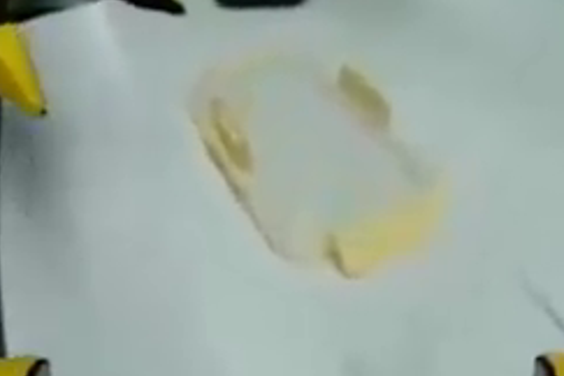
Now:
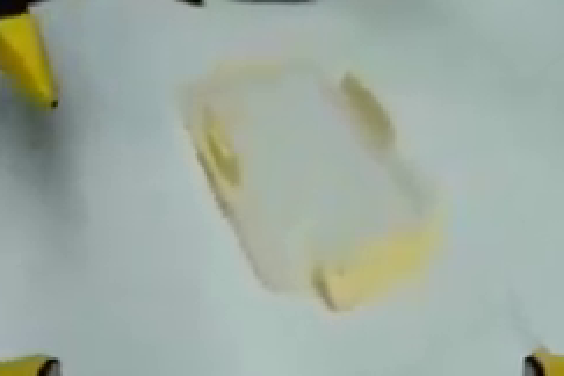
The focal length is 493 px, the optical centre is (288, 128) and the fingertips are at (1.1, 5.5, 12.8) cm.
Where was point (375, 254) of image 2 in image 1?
[385, 227]
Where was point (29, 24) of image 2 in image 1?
[13, 34]
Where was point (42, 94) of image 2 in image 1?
[31, 103]
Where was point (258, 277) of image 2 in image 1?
[273, 250]
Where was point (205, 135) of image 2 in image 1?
[214, 125]
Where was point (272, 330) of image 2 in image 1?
[288, 300]
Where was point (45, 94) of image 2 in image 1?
[34, 103]
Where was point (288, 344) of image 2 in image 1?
[308, 311]
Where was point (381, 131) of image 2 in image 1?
[382, 119]
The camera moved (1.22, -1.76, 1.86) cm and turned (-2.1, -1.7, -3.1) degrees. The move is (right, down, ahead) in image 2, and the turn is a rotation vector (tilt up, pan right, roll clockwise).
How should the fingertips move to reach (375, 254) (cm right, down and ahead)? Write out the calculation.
Match in image 1: (385, 227)
Lens distortion: small
Corrected for the turn = (385, 227) rotated by (2.1, 1.7, 3.1) degrees = (395, 214)
Parallax in y = 214 − 254 = -40 px
Pixels from centre = 214 − 128 = 86 px
Depth = (focal length × move down − pixels from centre × move ahead) / parallax = (493 × (-1.76) − 86 × 1.86) / (-40) = (-867.68 − 159.96) / (-40) = -1027.64 / (-40) = 25.7 cm
Right of the camera ≈ 4.7 cm
Down from the camera ≈ 6.8 cm
From the fingertips = (right, down, depth) − fingertips = (4.7, 6.8, 25.7) − (1.1, 5.5, 12.8) = (3.6, 1.3, 12.9) cm
Would closing now pinch that exact spot? no
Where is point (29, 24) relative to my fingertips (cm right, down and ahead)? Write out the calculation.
Match in image 1: (13, 34)
Lens distortion: too large to triangulate
Depth ≈ 21.4 cm
Right of the camera ≈ -12.7 cm
Down from the camera ≈ -5.1 cm
From the fingertips = (right, down, depth) − fingertips = (-12.7, -5.1, 21.4) − (1.1, 5.5, 12.8) = (-13.8, -10.6, 8.6) cm
Would closing now pinch that exact spot? no
